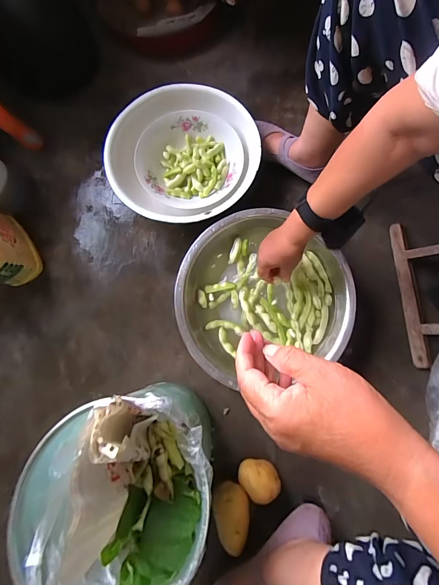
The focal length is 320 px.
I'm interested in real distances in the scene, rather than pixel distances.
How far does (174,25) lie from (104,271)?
0.586 meters

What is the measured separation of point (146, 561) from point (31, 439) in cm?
31.2

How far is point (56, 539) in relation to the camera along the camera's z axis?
47.1 cm

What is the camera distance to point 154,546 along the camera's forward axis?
46.0 centimetres

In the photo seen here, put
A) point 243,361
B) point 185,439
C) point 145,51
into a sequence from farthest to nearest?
point 145,51
point 185,439
point 243,361

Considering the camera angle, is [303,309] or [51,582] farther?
[303,309]

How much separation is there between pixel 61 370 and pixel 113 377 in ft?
0.314

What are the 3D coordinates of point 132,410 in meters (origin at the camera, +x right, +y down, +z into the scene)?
(-0.090, 0.113, 0.417)

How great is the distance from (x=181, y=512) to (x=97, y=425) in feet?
0.551

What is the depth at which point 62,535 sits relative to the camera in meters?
0.473

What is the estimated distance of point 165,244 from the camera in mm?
673

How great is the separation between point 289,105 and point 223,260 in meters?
0.411

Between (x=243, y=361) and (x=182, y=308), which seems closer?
(x=243, y=361)

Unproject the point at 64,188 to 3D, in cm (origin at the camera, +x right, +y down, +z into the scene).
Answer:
(-33.1, -24.6, 70.2)

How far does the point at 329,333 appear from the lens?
0.577 meters

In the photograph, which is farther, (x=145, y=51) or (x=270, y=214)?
(x=145, y=51)

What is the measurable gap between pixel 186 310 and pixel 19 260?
30.8 cm

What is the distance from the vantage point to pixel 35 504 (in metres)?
0.474

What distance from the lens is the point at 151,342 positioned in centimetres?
66.9

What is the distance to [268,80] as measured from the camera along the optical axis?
0.668 m

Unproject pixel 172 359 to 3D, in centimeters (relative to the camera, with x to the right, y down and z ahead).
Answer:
(-7.8, 10.0, 66.2)

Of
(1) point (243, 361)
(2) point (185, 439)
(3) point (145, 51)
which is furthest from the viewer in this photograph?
(3) point (145, 51)

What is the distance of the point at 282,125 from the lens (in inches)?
26.17
